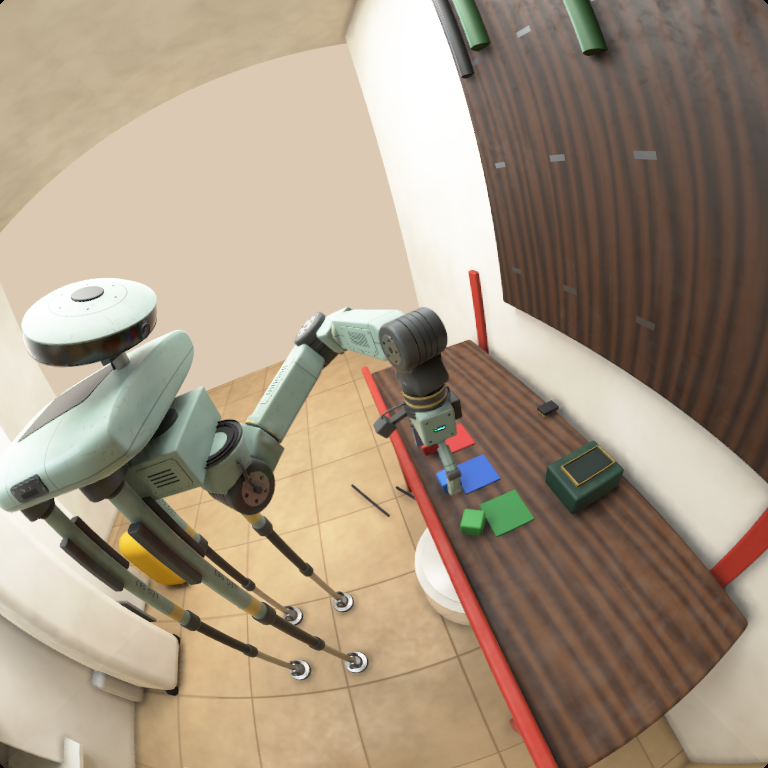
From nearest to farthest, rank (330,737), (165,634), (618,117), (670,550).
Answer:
1. (618,117)
2. (670,550)
3. (330,737)
4. (165,634)

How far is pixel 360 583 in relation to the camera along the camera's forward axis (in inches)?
50.97

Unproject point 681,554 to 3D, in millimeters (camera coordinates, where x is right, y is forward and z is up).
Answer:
(639, 420, -366)

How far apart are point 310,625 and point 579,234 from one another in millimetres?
1676

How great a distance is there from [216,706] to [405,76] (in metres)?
2.800

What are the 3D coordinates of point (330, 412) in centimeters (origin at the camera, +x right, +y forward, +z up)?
(-41.6, 250.7, -22.2)

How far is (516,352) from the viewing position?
3.594 feet

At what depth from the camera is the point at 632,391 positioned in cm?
58.8

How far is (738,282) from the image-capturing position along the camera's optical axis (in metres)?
0.238

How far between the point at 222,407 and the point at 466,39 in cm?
337.8

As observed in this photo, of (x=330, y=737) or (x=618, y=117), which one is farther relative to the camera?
(x=330, y=737)

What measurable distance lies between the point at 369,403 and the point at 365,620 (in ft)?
5.233

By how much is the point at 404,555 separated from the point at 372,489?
1.549ft

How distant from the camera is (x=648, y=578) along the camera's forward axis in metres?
0.422

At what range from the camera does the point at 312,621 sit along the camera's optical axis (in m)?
1.162

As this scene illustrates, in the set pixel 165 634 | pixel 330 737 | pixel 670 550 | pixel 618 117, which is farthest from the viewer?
pixel 165 634

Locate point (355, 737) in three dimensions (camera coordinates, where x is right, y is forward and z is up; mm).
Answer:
(-105, 685, -1304)

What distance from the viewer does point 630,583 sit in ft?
1.422

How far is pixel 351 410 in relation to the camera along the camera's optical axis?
2459 millimetres

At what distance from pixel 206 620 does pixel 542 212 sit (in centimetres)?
214.2

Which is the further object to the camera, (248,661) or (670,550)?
(248,661)

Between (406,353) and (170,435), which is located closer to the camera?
(406,353)

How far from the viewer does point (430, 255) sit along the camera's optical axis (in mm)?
1571
